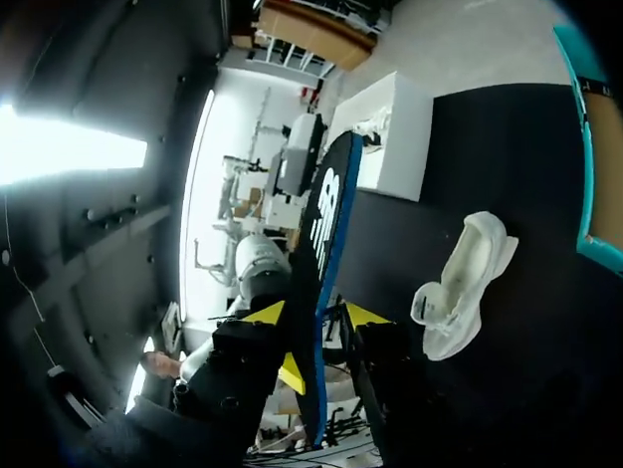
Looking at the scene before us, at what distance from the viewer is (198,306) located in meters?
4.912

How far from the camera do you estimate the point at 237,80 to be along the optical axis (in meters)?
3.568

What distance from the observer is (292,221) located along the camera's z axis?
4008 mm

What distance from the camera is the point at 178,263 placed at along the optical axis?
14.728 feet

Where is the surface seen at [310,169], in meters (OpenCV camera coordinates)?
(-0.012, -0.499, 1.590)

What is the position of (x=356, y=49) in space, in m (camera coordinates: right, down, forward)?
(0.641, -2.645, 2.109)

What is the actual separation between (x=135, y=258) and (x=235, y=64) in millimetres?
4769

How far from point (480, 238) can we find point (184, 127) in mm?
5121

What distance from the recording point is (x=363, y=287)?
65.4 cm

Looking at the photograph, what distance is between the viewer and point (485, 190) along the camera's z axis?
11.80 inches

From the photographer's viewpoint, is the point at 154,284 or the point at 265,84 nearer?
the point at 265,84

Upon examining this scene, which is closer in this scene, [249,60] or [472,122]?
[472,122]

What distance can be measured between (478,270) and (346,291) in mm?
538

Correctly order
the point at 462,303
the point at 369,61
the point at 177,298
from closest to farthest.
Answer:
the point at 462,303, the point at 369,61, the point at 177,298

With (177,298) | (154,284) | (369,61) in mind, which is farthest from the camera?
(177,298)

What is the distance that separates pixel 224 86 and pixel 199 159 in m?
1.775

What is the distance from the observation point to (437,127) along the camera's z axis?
1.365 ft

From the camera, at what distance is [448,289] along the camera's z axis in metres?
0.285

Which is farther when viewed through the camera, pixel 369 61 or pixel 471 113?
pixel 369 61

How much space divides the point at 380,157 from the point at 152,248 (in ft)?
17.846

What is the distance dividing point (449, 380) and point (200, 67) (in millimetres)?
5746

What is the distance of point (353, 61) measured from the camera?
7.949ft

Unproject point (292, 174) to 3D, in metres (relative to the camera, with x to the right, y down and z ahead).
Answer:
(-0.185, -0.559, 1.937)
